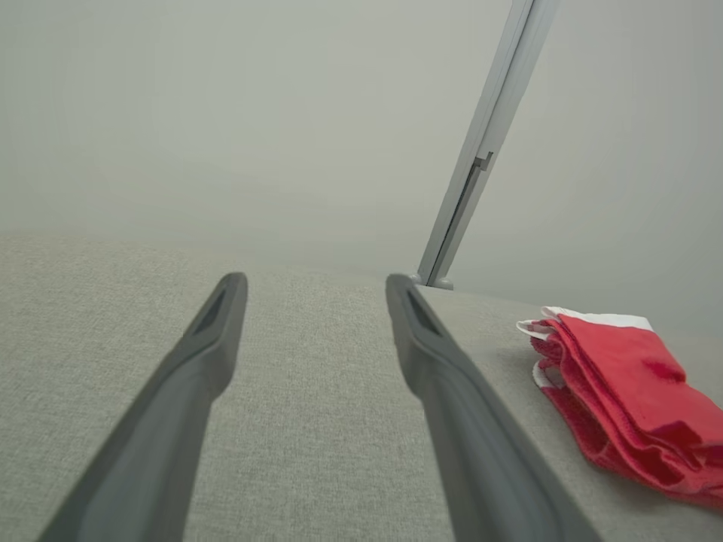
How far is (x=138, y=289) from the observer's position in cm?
31.4

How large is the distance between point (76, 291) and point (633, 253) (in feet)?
3.09

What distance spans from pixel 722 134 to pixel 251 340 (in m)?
0.89

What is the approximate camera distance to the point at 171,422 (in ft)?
0.20

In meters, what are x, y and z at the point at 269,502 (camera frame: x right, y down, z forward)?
(-0.047, 0.119, 0.187)

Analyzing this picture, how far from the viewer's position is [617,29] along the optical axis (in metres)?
0.60

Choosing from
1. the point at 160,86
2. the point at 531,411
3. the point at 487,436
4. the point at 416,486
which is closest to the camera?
the point at 487,436

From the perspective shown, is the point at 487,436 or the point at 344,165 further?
the point at 344,165

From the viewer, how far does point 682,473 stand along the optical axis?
22.5 centimetres

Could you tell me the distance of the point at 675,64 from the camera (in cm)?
62.5

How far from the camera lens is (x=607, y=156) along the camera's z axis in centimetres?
69.3

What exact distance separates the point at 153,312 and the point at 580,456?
1.102 feet

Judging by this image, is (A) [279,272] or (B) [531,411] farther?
(A) [279,272]

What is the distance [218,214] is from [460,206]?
0.47 metres

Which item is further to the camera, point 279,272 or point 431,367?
point 279,272

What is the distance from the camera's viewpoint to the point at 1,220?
2.146ft

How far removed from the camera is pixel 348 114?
62.1 centimetres

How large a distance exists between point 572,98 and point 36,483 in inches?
31.91

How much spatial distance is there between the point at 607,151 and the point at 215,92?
701mm

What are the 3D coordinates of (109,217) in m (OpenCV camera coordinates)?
(-0.491, -0.104, 0.670)

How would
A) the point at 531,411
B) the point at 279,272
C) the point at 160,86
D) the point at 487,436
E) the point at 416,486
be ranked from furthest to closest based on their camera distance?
1. the point at 160,86
2. the point at 279,272
3. the point at 531,411
4. the point at 416,486
5. the point at 487,436

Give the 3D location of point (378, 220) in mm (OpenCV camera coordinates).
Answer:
(32, -98, 716)

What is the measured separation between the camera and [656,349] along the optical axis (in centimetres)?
32.0
